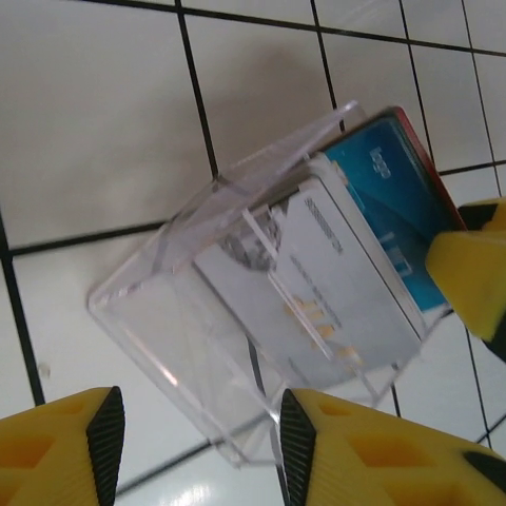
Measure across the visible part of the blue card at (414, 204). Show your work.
Actual size ≈ 3.0 cm
Opposite edges: (373, 231), (444, 187)
Apparent size = √((444 - 373)² + (231 - 187)²) = 84 px
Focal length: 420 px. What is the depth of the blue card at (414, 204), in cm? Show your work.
Depth = focal length · actual size / apparent size = 420 · 3.0 / 84 = 15.0 cm
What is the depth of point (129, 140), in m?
0.179
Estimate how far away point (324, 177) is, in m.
0.144
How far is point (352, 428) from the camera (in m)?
0.070
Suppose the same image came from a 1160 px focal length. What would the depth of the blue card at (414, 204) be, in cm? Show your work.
Depth = focal length · actual size / apparent size = 1160 · 3.0 / 84 = 41.4 cm
